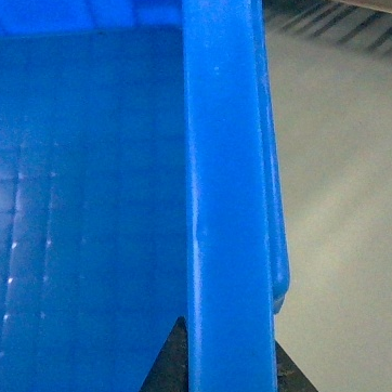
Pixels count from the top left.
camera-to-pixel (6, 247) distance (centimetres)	25
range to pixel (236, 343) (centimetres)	7
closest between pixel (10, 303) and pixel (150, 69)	pixel (10, 303)
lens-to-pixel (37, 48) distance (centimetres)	29
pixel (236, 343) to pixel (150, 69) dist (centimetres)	24
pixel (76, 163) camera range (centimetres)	26
